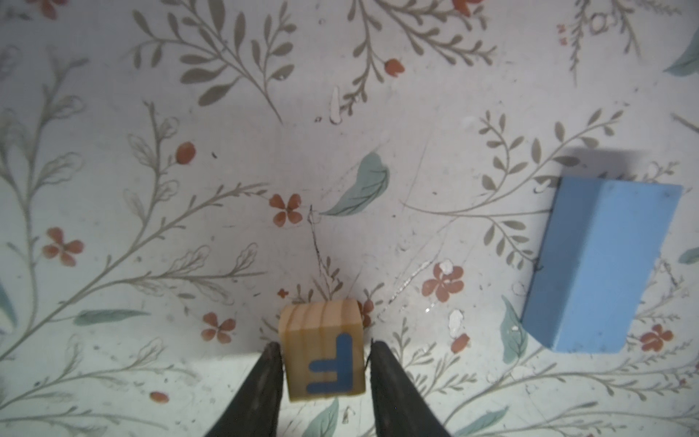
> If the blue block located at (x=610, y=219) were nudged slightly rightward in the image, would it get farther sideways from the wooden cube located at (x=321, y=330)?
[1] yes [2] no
1
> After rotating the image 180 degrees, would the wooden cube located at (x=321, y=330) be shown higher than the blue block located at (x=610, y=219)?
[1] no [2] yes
2
